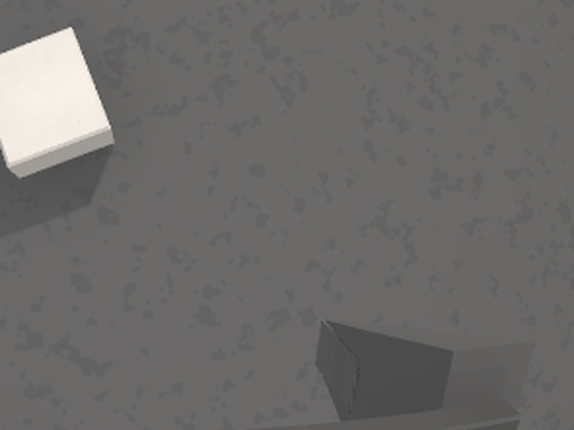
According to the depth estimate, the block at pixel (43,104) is 7.8 inches from the camera.
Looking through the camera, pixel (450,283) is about 9.5 inches away.
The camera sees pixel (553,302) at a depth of 9.9 inches.
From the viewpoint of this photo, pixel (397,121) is 9.6 inches away.
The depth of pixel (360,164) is 9.4 inches.
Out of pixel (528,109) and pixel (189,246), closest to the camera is pixel (189,246).
